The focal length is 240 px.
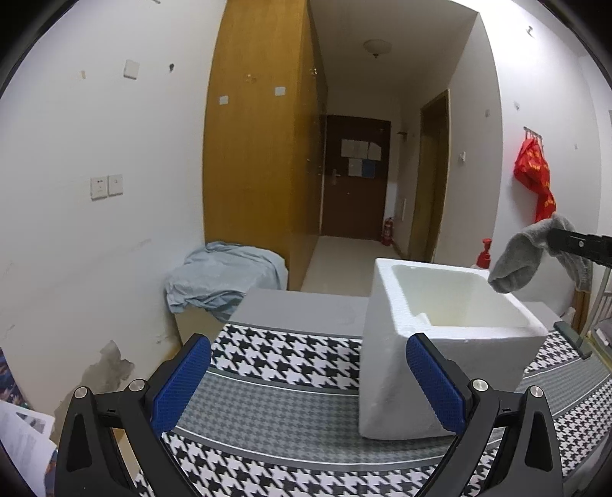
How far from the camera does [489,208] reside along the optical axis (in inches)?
45.52

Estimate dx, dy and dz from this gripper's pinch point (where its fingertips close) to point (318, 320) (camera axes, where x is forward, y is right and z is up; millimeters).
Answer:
(320, 21, -71)

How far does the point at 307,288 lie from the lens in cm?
220.8

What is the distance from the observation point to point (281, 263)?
1.410 metres

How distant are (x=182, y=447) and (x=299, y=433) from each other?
0.141 metres

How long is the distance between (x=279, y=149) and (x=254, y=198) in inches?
13.06

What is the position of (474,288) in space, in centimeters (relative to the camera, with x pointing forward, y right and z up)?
(27.5, 23.8, -3.1)

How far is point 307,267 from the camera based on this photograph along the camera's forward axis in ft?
8.278

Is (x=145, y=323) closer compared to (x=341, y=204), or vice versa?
(x=145, y=323)

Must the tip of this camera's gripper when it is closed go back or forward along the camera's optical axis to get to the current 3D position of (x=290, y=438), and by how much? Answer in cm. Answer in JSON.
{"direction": "forward", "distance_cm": 8.6}

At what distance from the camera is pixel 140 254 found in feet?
2.924

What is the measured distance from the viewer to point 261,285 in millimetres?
1186

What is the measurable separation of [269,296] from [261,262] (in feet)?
2.668

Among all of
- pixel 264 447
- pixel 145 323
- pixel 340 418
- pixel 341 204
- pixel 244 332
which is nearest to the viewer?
pixel 264 447

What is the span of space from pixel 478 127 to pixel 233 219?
186.1cm

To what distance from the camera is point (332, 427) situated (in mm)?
233

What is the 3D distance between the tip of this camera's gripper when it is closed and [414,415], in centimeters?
16.4

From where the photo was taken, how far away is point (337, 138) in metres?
3.390

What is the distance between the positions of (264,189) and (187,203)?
0.474m

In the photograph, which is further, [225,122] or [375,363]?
[225,122]

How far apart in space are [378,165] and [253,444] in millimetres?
3922

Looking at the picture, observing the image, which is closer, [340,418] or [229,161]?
[340,418]

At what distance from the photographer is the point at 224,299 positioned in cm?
104.2

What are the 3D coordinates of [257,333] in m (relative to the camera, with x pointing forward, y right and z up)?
(0.401, -0.089, -0.121)

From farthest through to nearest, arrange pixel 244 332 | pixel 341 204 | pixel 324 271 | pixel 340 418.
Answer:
pixel 341 204 > pixel 324 271 > pixel 244 332 > pixel 340 418

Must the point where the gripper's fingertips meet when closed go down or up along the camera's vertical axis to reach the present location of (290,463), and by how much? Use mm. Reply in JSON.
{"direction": "down", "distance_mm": 175}

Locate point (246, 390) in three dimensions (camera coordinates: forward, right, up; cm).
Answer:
(28.0, -8.4, -16.8)
